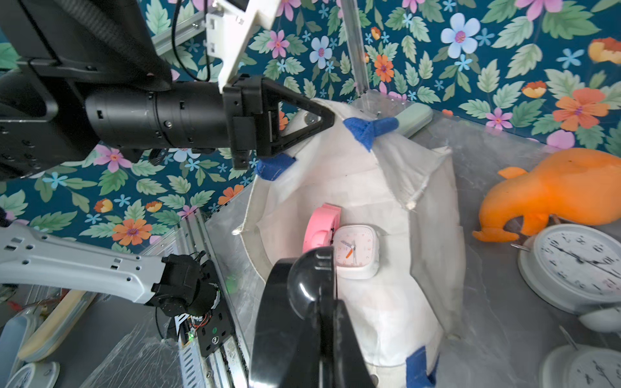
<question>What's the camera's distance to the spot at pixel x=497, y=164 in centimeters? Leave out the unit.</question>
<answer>47.6</answer>
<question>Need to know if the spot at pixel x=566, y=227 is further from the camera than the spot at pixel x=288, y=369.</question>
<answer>yep</answer>
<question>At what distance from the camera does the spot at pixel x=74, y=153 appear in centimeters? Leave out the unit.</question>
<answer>17.6</answer>
